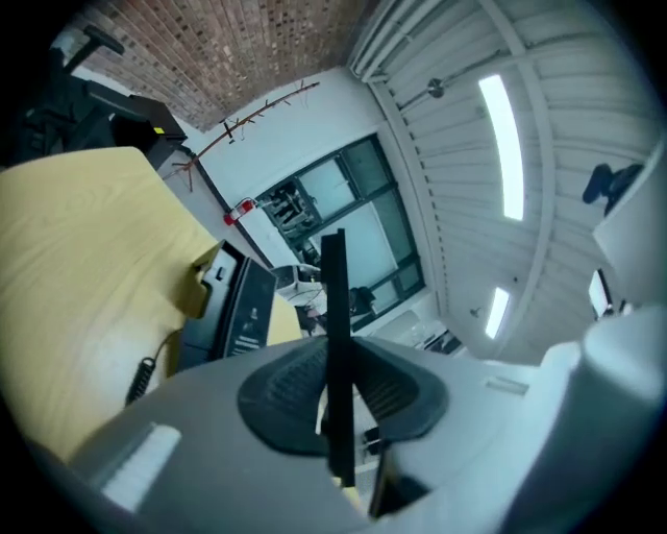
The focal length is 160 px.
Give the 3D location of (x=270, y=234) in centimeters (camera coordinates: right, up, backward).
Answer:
(-85.9, 36.3, -198.9)

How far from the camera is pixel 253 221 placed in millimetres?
1855

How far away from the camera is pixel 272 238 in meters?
2.010

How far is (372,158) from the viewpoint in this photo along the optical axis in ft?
7.326

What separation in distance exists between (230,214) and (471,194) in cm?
292.9

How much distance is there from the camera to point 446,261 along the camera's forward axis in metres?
2.688

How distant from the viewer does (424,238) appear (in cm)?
261.8

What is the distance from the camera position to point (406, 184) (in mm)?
2212

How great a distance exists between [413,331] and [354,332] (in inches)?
51.16

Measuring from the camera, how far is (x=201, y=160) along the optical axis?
1377mm

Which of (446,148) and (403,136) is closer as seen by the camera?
(446,148)

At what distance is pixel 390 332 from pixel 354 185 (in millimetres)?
2897

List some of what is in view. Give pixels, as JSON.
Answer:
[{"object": "handset", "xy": [334, 302]}]

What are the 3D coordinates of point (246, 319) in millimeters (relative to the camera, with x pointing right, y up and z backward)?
(-112, -74, -177)

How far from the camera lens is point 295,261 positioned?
2394 millimetres

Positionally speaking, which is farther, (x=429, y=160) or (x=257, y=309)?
(x=429, y=160)

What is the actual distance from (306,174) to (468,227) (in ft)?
8.020

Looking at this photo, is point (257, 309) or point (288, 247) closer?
point (257, 309)
